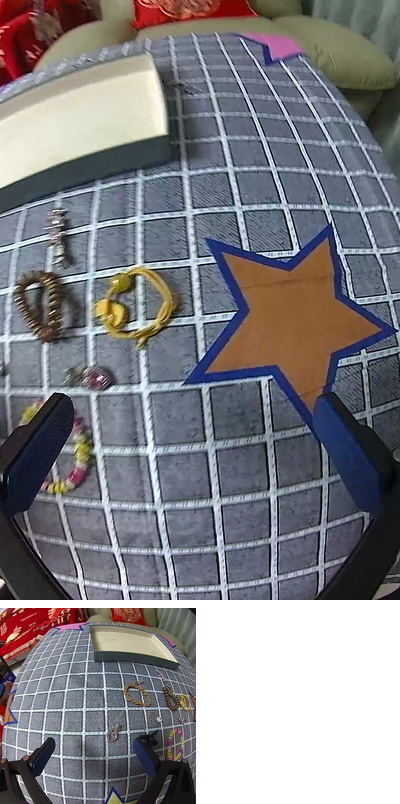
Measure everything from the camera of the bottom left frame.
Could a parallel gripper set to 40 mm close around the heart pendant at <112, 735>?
yes

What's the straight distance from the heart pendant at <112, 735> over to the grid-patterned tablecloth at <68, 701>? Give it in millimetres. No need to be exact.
102 mm

